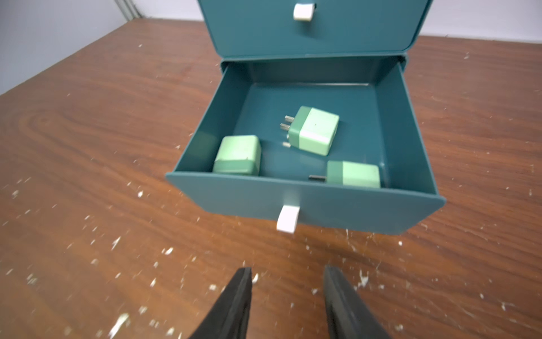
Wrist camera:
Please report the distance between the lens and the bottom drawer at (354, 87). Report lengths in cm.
26.2 cm
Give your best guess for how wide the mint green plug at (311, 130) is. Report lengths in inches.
1.8 in
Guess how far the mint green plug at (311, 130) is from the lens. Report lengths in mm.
199 mm
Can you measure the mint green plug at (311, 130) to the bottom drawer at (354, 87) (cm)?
11.6 cm
